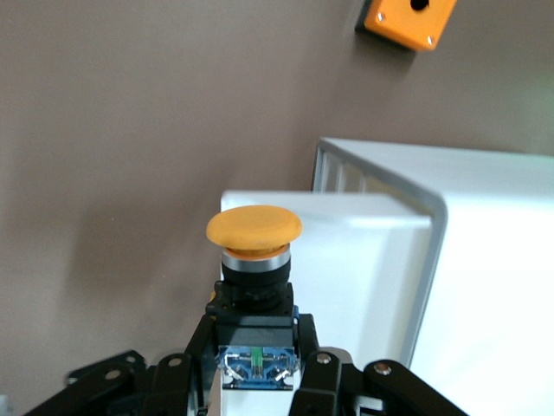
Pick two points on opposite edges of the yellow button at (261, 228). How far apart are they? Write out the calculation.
Real span ≈ 3.8 cm
Edge pixels: (207, 228), (301, 228)
Span in the image = 301 - 207 = 94 px
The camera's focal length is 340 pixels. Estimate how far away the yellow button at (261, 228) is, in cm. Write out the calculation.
Depth = focal length * real span / span in the image = 340 * 3.8 / 94 = 13.7 cm
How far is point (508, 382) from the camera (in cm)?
25.3
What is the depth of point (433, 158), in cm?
35.7
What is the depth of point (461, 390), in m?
0.246
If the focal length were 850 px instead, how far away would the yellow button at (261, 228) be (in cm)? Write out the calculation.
Depth = focal length * real span / span in the image = 850 * 3.8 / 94 = 34.4 cm
